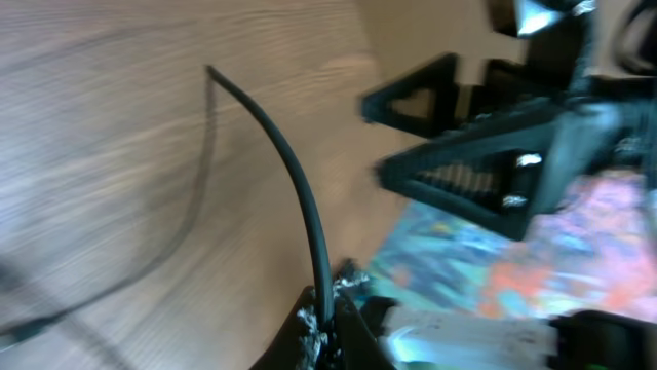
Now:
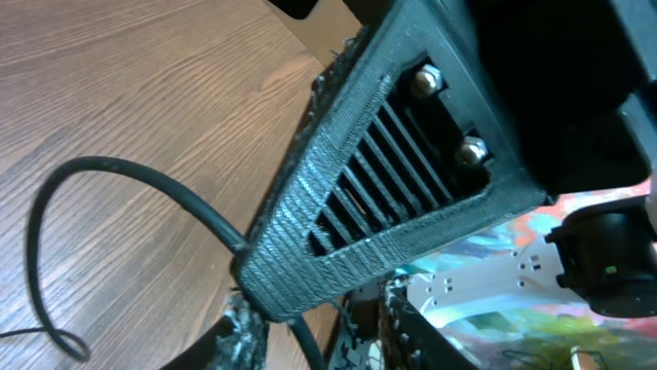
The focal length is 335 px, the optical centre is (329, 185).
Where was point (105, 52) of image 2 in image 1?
out of view
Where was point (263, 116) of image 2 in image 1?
[311, 96]
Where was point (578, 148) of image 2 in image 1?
moved
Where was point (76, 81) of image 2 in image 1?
out of view
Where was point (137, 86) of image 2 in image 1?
[212, 17]
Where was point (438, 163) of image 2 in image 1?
moved
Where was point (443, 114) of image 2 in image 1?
moved
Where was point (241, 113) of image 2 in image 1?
[293, 85]
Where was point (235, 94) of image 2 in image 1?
[295, 64]
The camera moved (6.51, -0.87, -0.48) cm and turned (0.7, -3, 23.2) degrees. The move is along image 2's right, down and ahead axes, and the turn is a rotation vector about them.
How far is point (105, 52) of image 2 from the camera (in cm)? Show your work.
In image 1: out of view, so can't triangulate
Estimated depth ≈ 50.1 cm
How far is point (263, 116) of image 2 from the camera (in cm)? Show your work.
In image 1: (311, 96)
Lens distortion: small
With the camera's turn undone = (311, 96) rotated by (-0.7, 3, -23.2) degrees = (296, 111)
Disparity in x = 296 - 263 = 33 px
Pixels from centre = 296 - 329 = -33 px
Depth = (focal length * move right - pixels from centre * move ahead) / disparity = (335 * 6.51 - (-33) * (-0.48)) / 33 = (2180.85 - 15.84) / 33 = 2165.01 / 33 = 65.6 cm
